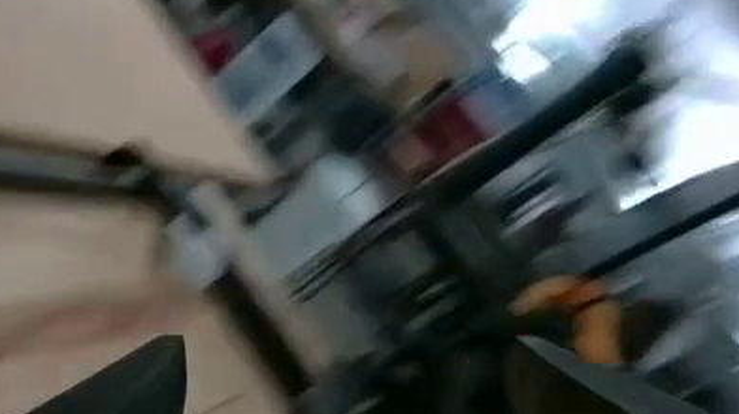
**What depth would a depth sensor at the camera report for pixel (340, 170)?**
It's roughly 2.64 m from the lens.

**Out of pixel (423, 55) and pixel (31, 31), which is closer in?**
Pixel (31, 31) sits closer.

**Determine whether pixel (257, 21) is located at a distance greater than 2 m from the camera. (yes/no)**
Yes

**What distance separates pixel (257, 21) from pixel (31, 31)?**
Around 2.78 m.

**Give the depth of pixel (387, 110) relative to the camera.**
3.04 m, roughly.

